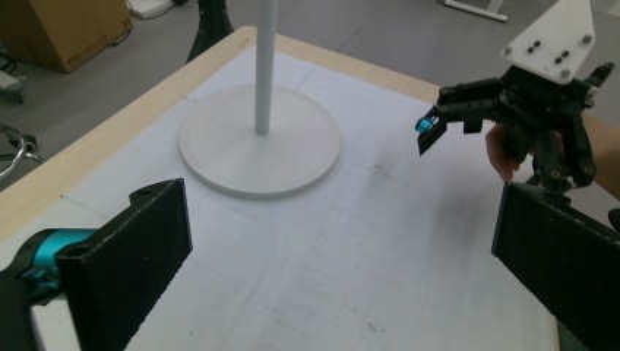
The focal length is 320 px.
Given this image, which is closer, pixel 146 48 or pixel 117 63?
pixel 117 63

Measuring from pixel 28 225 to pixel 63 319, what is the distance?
11.0 cm

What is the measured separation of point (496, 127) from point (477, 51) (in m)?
2.247

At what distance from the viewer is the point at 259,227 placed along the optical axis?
336mm

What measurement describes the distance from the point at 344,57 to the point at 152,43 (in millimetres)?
1505

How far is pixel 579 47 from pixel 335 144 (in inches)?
10.03

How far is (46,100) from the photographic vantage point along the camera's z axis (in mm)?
1320

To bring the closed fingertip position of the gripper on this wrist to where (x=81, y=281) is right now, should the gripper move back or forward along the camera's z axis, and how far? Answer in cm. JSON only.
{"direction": "back", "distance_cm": 5.7}

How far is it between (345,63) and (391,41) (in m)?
1.725

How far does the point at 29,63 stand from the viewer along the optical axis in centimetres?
145.9

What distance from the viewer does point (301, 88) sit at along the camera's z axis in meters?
0.512

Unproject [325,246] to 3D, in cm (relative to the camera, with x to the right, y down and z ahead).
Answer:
(1.6, 7.4, 33.1)

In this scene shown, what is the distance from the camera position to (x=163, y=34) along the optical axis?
1780 millimetres

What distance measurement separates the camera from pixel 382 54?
198.1 cm

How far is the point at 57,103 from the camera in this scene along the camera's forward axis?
1.315 metres

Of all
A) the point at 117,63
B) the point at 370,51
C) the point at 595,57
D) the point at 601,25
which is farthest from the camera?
the point at 601,25

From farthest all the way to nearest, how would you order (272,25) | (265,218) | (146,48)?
1. (146,48)
2. (265,218)
3. (272,25)

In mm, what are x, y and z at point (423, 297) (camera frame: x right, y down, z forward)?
(110, 119, 307)

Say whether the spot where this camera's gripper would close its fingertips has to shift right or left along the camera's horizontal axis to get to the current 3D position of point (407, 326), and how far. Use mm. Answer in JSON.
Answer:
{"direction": "right", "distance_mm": 79}

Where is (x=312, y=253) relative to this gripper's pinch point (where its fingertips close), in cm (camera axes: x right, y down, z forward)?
(-0.8, 7.2, 21.0)

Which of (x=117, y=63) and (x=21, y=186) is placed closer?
(x=21, y=186)

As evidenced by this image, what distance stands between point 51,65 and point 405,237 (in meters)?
1.781

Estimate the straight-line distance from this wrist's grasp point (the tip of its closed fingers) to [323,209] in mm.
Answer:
250

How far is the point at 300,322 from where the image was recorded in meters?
0.278

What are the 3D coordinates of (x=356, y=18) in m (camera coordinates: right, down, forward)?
(0.334, -1.151, 2.310)

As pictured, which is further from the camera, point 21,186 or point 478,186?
point 478,186

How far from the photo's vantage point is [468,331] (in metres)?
0.292
